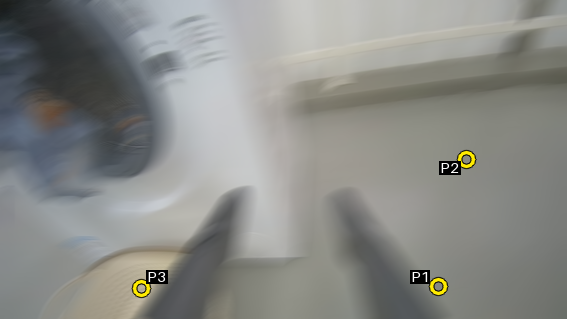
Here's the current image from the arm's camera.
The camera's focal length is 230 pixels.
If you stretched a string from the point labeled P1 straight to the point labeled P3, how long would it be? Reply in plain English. From the point labeled P1 to the point labeled P3 it is 626 mm.
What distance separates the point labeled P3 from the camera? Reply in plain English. By my estimate, the point labeled P3 is 502 mm from the camera.
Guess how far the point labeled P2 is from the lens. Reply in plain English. The z-distance from the camera to the point labeled P2 is 621 mm.
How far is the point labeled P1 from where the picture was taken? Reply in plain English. The point labeled P1 has a depth from the camera of 400 mm.
